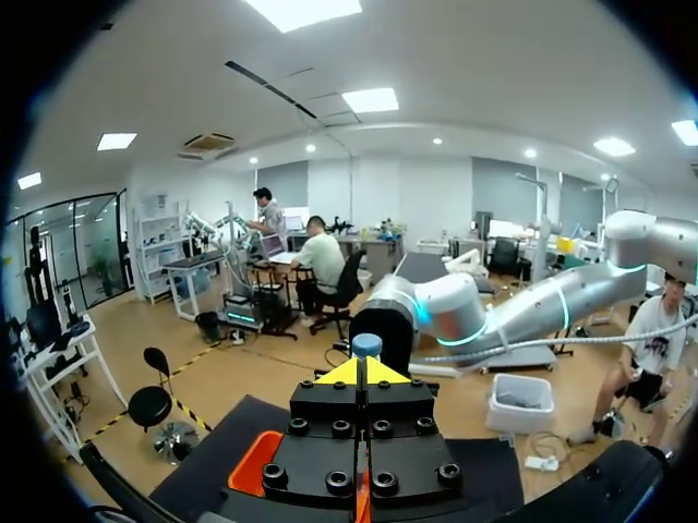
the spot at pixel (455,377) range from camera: 1.61 meters
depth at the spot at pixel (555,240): 3.61 meters
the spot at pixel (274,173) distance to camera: 5.32 meters
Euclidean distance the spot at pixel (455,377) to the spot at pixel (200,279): 4.08 meters
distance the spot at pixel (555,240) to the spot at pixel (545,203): 3.40 meters
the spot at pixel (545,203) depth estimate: 1.43 meters
